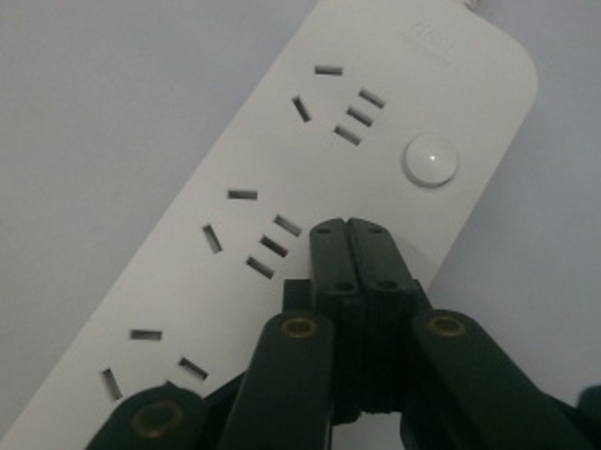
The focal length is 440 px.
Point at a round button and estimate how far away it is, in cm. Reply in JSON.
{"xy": [431, 159], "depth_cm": 11.5}
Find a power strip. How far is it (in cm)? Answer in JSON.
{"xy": [370, 133], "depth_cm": 11.7}
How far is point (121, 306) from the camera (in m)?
0.107
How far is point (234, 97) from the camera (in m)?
0.151
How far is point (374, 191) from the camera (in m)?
0.115
